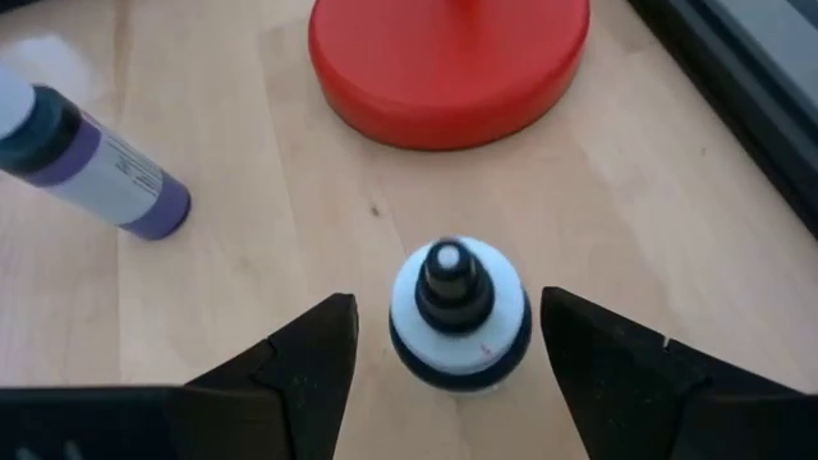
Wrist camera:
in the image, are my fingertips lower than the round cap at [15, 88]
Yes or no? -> Yes.
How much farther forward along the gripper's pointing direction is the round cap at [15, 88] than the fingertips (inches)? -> 2.3 inches.
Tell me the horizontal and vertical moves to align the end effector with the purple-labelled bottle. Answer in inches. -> Left by 5.7 inches, then up by 1.1 inches.
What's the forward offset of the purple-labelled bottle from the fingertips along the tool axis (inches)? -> 2.4 inches.
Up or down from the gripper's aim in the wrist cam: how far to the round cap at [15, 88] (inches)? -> Up by 2.0 inches.
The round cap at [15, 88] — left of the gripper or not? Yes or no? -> Yes.
